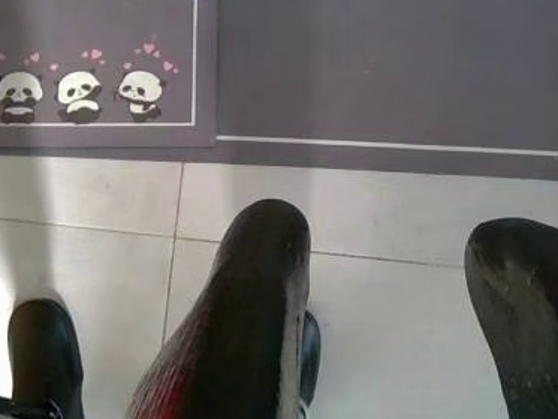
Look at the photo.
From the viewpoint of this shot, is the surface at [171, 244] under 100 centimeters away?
Yes
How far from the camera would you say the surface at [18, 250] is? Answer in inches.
26.0 inches
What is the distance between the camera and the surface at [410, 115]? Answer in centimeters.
62.5 centimeters
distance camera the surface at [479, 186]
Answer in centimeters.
62.3 centimeters
